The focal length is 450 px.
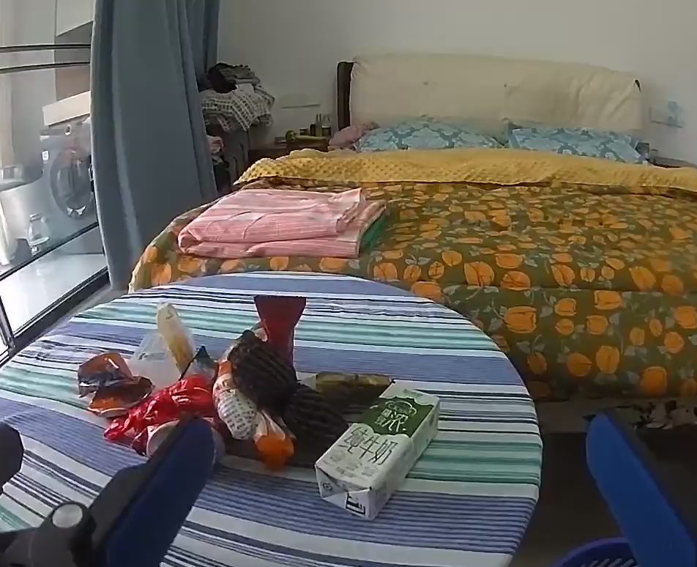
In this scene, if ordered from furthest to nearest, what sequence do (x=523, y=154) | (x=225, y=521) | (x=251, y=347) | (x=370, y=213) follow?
(x=523, y=154) > (x=370, y=213) > (x=251, y=347) > (x=225, y=521)

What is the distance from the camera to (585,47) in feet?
6.929

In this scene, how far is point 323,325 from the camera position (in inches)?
23.02

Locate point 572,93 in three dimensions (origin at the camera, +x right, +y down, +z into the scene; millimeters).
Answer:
(1211, -1074, 2117)

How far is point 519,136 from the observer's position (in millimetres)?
2109

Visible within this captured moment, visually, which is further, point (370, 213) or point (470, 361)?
point (370, 213)

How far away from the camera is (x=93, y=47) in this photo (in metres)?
1.531

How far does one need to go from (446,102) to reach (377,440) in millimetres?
2296

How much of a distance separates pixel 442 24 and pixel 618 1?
43.67 inches

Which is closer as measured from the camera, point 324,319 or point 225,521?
point 225,521

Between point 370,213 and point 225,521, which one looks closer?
point 225,521

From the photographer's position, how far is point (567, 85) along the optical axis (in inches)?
83.21

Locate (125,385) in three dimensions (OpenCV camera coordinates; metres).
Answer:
(-0.232, 0.102, 0.415)

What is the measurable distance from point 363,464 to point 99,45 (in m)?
2.019

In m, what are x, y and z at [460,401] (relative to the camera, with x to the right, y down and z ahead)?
(0.109, 0.116, 0.421)

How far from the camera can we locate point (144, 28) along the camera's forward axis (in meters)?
1.683

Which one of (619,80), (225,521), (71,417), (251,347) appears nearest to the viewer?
(225,521)

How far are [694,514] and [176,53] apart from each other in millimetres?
2381

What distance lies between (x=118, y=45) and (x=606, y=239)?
197.8 centimetres

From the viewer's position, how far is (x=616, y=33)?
2.019 m

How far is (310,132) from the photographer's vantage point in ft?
8.822

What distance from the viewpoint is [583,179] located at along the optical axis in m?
1.271

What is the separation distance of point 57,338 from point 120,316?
4.31 inches
